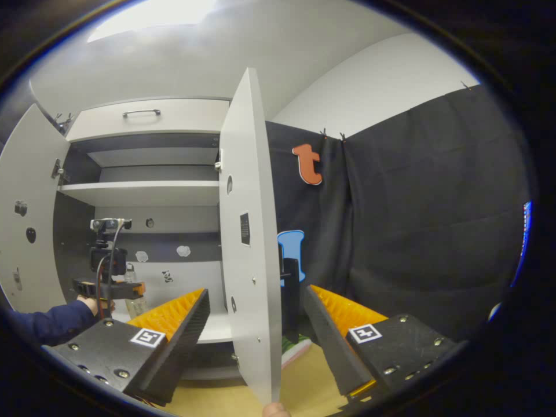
Depth estimate for the point at (155, 302), please.
Answer:
18.9 inches
What is the depth value of the point at (171, 97)?
Answer:
16.2 inches
How far are the point at (355, 132) and the point at (344, 135) from each other?
Answer:
4.6 inches
The point at (355, 132) or the point at (341, 282): which one is farther away from the camera?
Answer:
the point at (355, 132)
In terms of distance from the camera, does the point at (250, 182) exceed the point at (344, 135)?
Answer:
no
From the camera, how far is the point at (181, 314)?
Answer:
3.6 inches
Distance between the point at (155, 302) and the point at (181, 314) please
Answer:
24.3 inches
